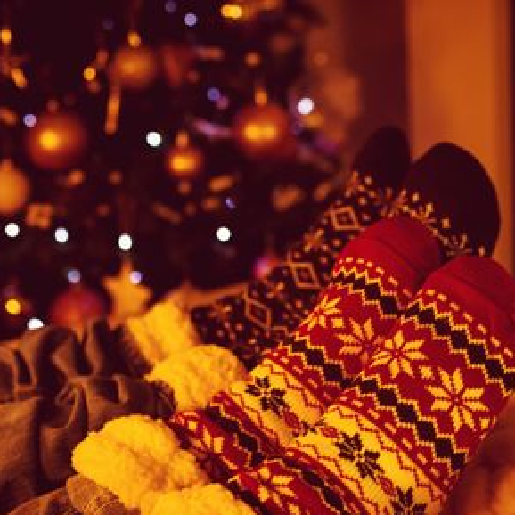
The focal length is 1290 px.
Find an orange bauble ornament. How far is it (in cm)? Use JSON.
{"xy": [264, 132], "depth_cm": 165.4}
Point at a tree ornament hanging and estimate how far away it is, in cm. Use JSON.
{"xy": [56, 141], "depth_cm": 154.0}
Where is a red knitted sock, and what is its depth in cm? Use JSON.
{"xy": [398, 425], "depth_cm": 100.7}
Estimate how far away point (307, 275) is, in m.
1.25
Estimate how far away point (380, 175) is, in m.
1.31
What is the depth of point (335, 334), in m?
1.10
